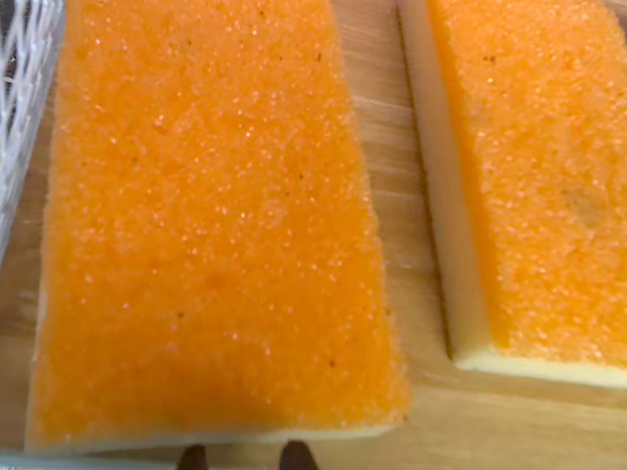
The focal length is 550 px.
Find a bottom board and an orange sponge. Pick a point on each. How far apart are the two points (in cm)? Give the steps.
Bottom board: pixel (494, 434), depth ≈ 12.4 cm
Orange sponge: pixel (214, 328), depth ≈ 9.9 cm
Gap in the image plane ≈ 6.8 cm
Depth gap = 12.4 - 9.9 = 2.5 cm
Distance = √(gap in the image plane² + depth gap²) = √(6.8² + 2.5²) = 7.2 cm
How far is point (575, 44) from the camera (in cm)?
16.8
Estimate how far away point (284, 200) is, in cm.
11.5
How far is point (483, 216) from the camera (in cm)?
12.8
